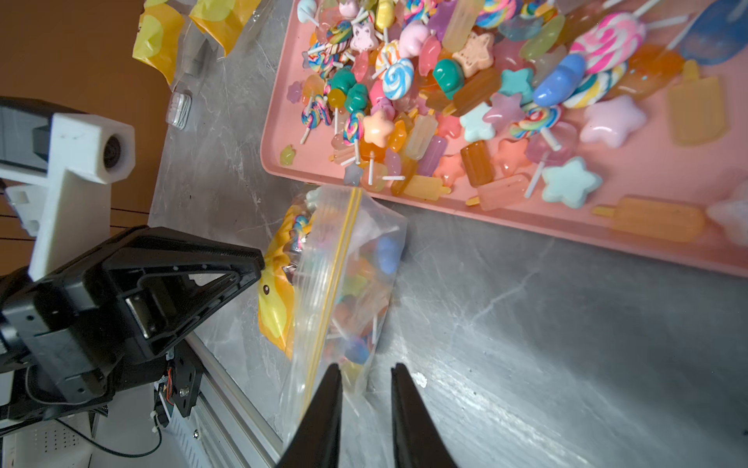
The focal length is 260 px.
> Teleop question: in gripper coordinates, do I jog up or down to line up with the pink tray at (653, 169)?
It's up in the gripper's frame.
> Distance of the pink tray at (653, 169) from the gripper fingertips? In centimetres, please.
It measures 15.6 centimetres.
